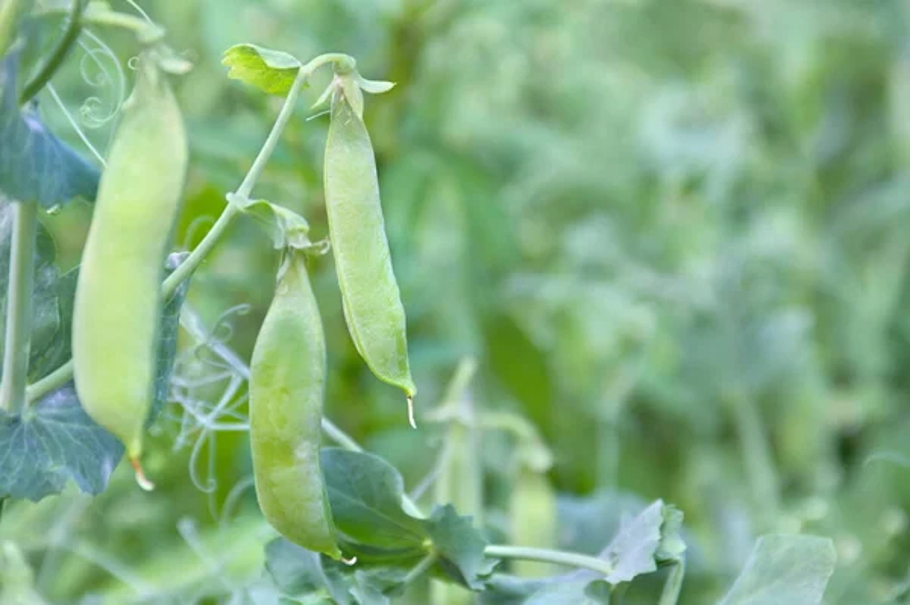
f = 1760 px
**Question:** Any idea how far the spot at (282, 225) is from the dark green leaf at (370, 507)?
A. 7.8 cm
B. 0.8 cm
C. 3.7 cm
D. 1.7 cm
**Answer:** A.

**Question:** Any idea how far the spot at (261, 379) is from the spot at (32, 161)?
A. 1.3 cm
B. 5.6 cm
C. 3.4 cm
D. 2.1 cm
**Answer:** B.

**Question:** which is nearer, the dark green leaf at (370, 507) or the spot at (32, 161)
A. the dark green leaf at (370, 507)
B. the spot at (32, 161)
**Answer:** B.

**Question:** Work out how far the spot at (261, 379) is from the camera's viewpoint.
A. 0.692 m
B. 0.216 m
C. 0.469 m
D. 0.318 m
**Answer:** D.

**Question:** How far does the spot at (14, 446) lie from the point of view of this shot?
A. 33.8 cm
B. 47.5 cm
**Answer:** A.

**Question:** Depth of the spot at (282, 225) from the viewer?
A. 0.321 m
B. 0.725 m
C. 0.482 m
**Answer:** A.

